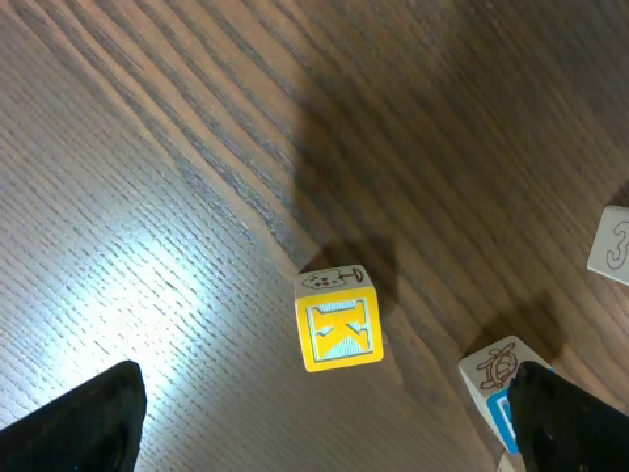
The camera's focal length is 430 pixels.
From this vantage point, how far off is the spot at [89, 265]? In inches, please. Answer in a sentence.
The spot at [89, 265] is at a depth of 7.0 inches.
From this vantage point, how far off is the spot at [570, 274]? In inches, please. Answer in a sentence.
The spot at [570, 274] is at a depth of 7.4 inches.
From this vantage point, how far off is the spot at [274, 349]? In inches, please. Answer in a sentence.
The spot at [274, 349] is at a depth of 7.4 inches.
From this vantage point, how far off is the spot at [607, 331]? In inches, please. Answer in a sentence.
The spot at [607, 331] is at a depth of 7.7 inches.
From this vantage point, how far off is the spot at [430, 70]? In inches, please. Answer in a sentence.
The spot at [430, 70] is at a depth of 6.6 inches.
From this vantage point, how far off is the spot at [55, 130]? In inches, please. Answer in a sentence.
The spot at [55, 130] is at a depth of 6.5 inches.
